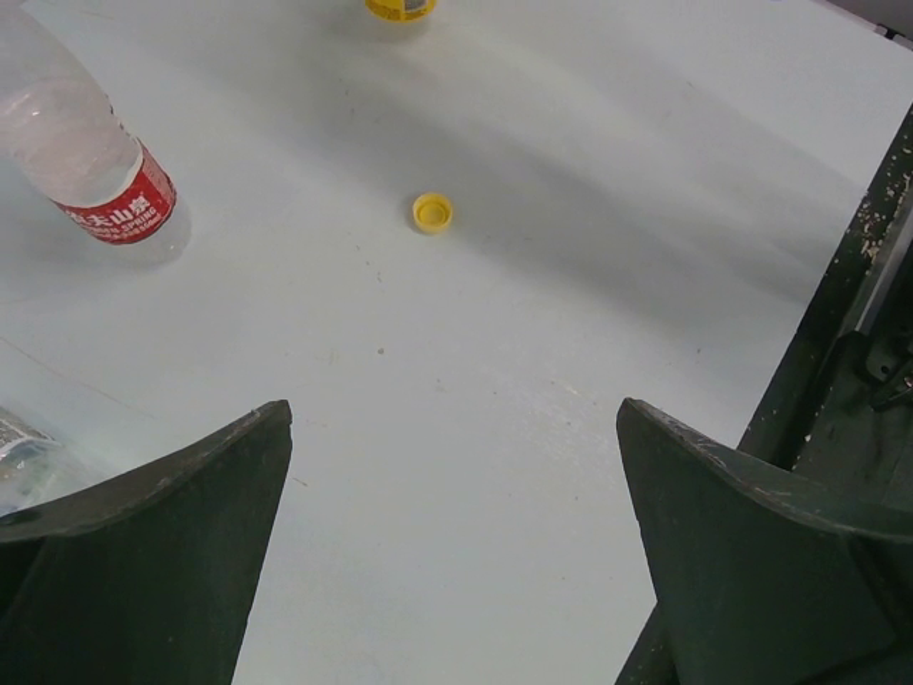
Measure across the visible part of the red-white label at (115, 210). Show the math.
Real size ≈ 6.2 cm
Endpoints: (86, 230), (167, 176)
Apparent size = √((167 - 86)² + (230 - 176)²) = 97 px
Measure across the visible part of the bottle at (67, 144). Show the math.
Real size ≈ 6.2 cm
Endpoints: (26, 176), (112, 110)
Apparent size = √((112 - 26)² + (176 - 110)²) = 108 px
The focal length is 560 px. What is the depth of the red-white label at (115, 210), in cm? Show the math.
Distance = focal length × real size / apparent size = 560 × 6.2 / 97 = 35.8 cm
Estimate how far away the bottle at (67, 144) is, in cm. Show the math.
Distance = focal length × real size / apparent size = 560 × 6.2 / 108 = 32.1 cm
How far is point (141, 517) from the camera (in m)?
0.080
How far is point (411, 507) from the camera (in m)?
0.371
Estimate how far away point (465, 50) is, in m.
0.495
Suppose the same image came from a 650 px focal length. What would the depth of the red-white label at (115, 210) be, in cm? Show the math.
Distance = focal length × real size / apparent size = 650 × 6.2 / 97 = 41.5 cm
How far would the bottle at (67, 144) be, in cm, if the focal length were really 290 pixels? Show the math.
Distance = focal length × real size / apparent size = 290 × 6.2 / 108 = 16.6 cm
